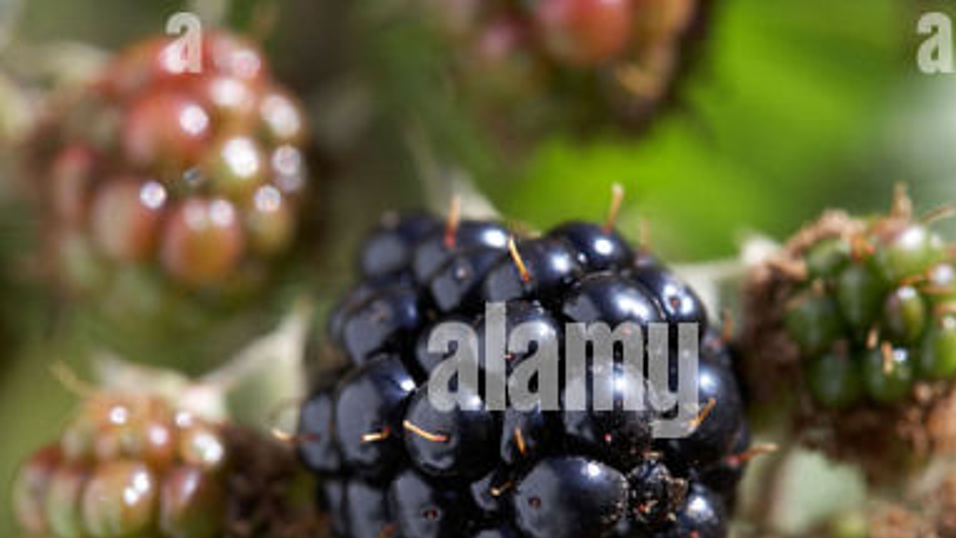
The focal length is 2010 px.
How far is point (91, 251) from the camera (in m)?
0.105
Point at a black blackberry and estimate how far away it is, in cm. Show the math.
Position in the image: (521, 424)
Opposite edges: (331, 319), (722, 529)
Size in pixels = sqrt((722 - 331)^2 + (529 - 319)^2) = 444 px
Physical size ≈ 2.0 cm
Depth = focal length * physical size / size in pixels = 2010 * 2.0 / 444 = 9.1 cm
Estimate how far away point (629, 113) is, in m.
0.114
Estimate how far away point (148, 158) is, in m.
0.103
